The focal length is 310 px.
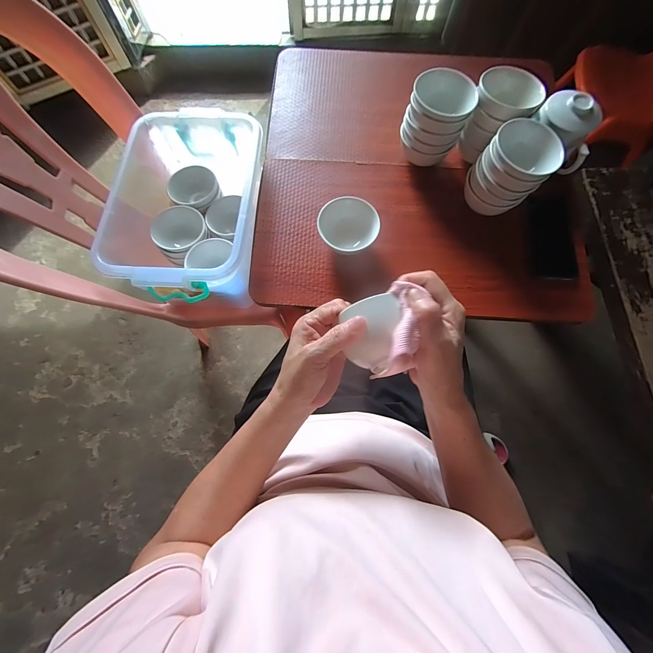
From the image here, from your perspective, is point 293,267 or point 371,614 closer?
point 371,614

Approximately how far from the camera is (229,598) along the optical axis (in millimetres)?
189

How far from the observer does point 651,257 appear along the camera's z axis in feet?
1.86

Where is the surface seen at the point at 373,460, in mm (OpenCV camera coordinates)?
(56, 159, 365)

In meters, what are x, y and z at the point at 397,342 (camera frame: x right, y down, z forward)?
(0.058, 0.013, 0.251)

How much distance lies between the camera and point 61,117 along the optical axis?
1.17m

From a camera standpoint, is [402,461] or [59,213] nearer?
[402,461]

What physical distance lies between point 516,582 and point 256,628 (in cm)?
18.1

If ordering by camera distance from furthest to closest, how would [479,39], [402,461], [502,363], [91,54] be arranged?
1. [479,39]
2. [502,363]
3. [91,54]
4. [402,461]

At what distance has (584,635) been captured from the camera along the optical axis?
0.18 metres

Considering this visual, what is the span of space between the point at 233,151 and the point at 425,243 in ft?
1.34

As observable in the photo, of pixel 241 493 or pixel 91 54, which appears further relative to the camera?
pixel 91 54

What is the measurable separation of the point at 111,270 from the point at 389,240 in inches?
17.28

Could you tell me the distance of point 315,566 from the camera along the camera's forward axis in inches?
8.48

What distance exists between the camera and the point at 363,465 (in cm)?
35.9

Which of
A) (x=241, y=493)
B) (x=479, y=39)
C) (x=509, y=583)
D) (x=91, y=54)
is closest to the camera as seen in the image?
(x=509, y=583)

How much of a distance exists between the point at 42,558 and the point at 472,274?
4.092 ft

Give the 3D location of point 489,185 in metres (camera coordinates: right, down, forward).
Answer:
(0.250, -0.216, 0.473)

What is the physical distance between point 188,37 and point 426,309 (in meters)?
1.53

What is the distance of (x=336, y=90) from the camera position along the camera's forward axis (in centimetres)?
61.9

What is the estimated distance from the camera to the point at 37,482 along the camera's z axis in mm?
862

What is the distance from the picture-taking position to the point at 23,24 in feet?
1.39

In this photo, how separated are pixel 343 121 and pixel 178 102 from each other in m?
1.03
